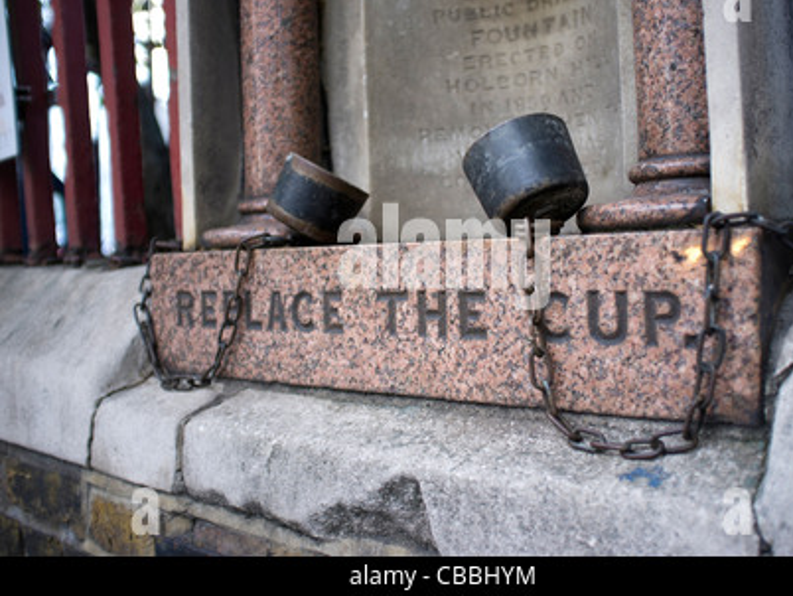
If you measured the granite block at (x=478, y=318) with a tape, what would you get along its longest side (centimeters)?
53.6
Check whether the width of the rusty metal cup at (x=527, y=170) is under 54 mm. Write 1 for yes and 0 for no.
0
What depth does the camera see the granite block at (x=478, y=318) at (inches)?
28.9
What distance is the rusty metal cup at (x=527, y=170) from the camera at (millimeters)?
708
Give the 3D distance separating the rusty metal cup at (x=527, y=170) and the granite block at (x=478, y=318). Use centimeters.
13.3
